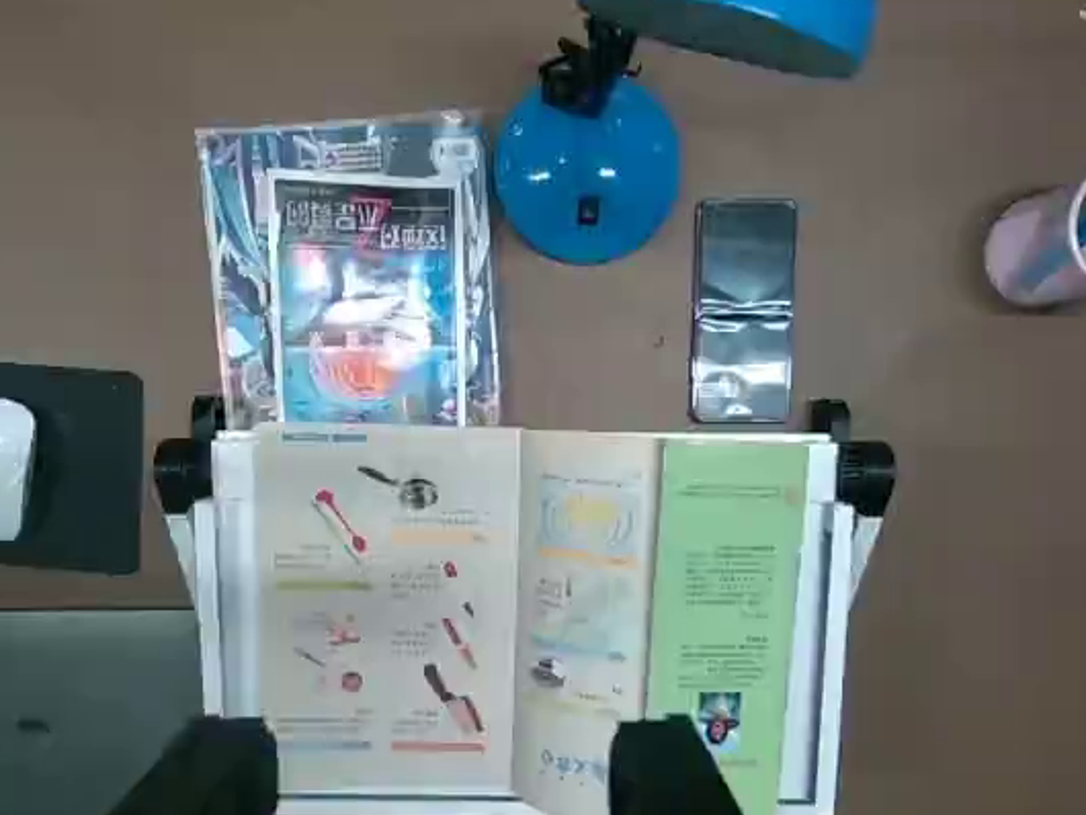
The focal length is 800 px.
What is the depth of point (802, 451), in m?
0.45
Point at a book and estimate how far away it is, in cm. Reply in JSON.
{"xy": [511, 605], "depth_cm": 50.6}
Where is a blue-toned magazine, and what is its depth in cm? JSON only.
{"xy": [357, 265], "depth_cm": 57.9}
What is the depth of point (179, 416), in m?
0.62
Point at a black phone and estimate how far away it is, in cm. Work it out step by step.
Position in the image: (746, 304)
Edge pixels: (692, 311), (792, 314)
Size in the image = √((792 − 692)² + (314 − 311)²) = 100 px
Actual size ≈ 7.6 cm
Distance = focal length × actual size ÷ size in the image = 800 × 7.6 ÷ 100 = 60.8 cm
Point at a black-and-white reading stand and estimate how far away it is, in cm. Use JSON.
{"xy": [853, 482], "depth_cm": 49.0}
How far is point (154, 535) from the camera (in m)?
0.64
